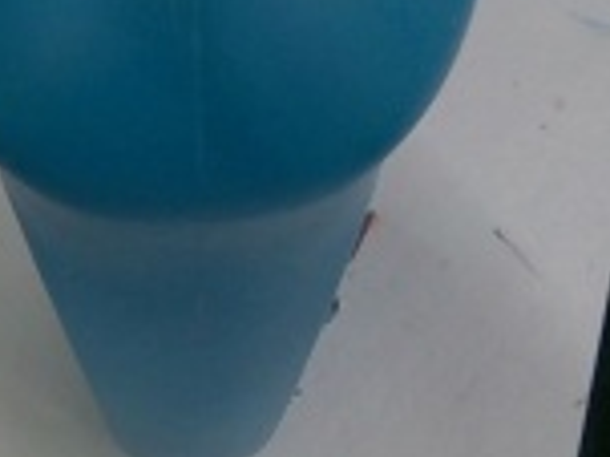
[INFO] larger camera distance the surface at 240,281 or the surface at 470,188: surface at 470,188
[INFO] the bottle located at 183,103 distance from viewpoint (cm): 6.7
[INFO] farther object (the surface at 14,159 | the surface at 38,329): surface at 38,329
